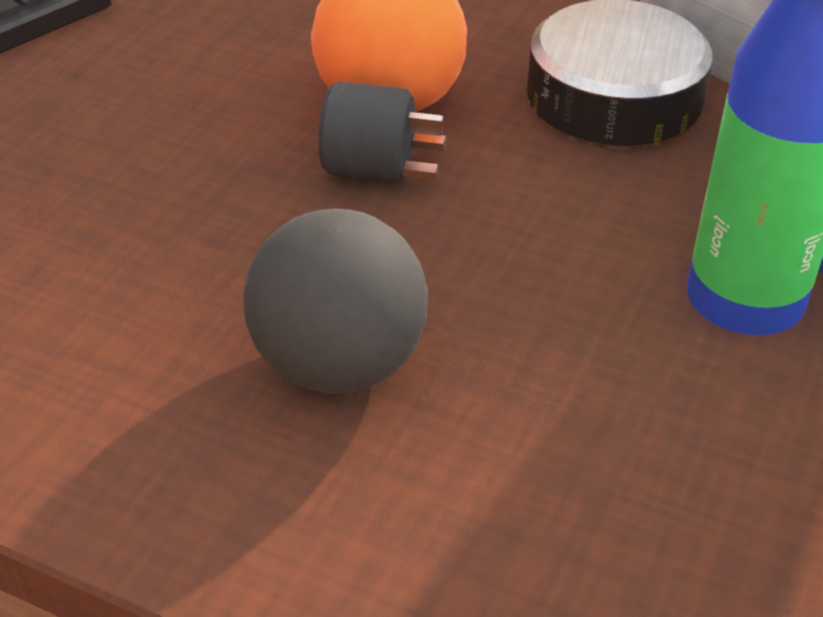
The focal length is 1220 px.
What depth does the camera see the spot at column 387, row 261 at in mm? Just the number. 417
Which one is closer up, the ball @ column 335, row 301 or the can @ column 618, row 74? ball
Please report the distance between the lens and the plug @ column 375, row 133. [mm] Just the number. 520
